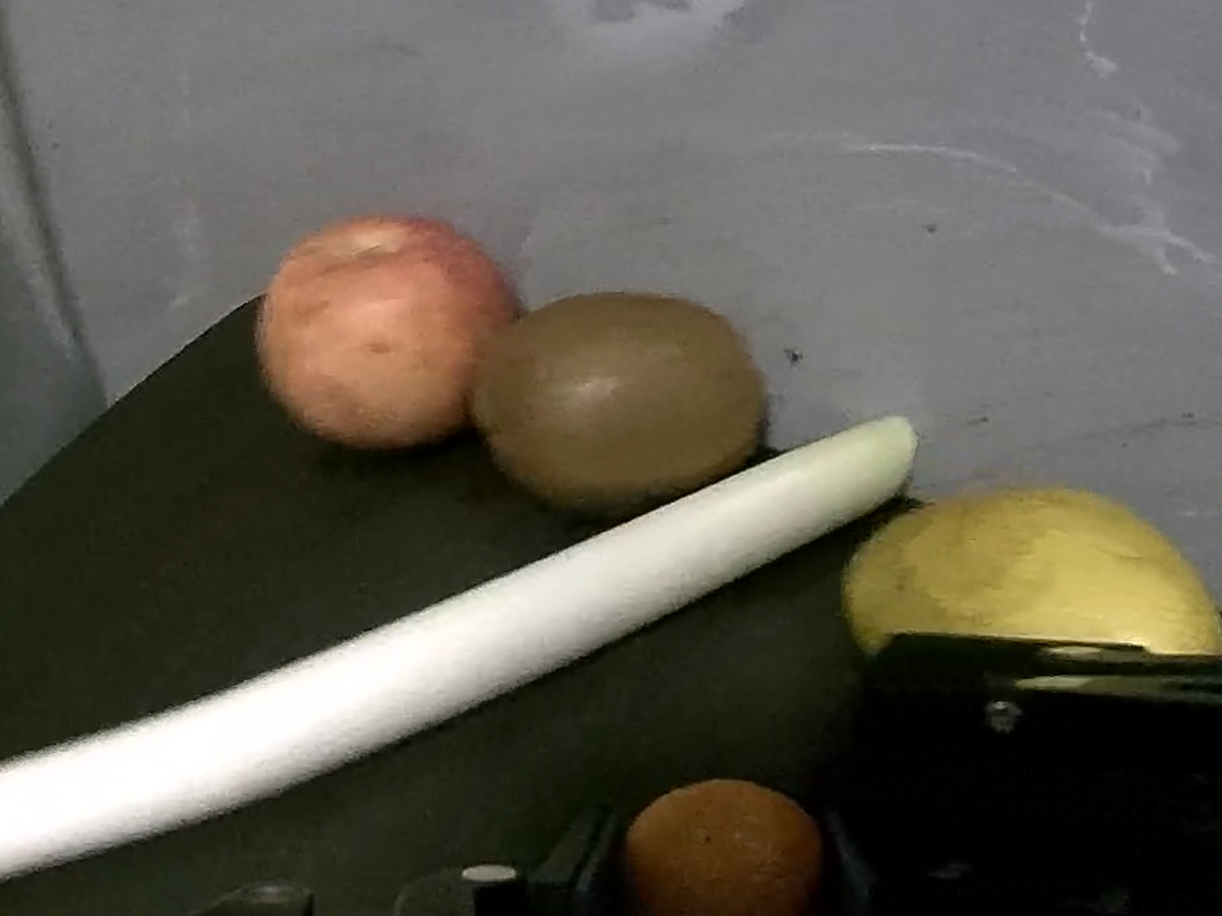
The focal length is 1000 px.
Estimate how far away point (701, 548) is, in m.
0.21
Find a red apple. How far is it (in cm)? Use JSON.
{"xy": [383, 330], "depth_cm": 22.4}
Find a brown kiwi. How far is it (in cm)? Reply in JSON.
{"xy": [621, 398], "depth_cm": 21.1}
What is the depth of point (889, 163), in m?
0.19
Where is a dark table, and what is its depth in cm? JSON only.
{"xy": [174, 573], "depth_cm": 23.1}
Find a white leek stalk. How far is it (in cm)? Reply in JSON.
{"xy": [390, 680], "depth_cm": 18.6}
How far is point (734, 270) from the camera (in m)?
0.23
